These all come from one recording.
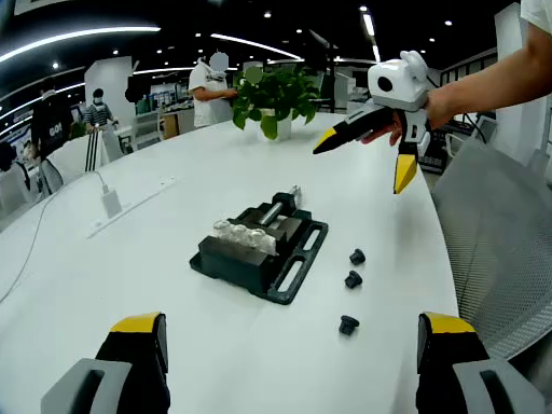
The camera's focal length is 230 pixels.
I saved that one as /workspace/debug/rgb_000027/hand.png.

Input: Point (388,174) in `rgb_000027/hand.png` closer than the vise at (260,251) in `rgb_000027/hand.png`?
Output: no
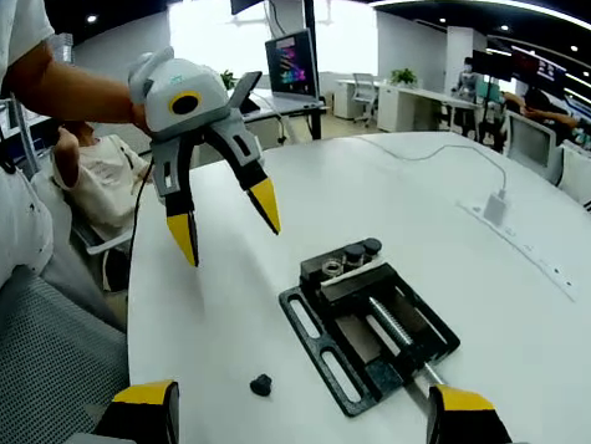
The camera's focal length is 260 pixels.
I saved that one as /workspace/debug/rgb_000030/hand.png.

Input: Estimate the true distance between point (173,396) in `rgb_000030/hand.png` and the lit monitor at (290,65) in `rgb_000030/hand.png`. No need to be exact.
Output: I'd say 94 cm.
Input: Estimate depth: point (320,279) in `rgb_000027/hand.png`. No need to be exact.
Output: 25 cm from the camera.
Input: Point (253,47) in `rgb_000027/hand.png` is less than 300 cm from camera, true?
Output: no
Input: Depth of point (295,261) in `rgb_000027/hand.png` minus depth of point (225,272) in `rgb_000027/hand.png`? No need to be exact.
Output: Point (295,261) in `rgb_000027/hand.png` sits 4 cm further back.
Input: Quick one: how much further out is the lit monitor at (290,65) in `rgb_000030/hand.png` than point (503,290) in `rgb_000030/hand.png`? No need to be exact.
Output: 53 cm farther.
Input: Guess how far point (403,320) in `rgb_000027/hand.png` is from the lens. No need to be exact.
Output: About 18 cm from the camera.
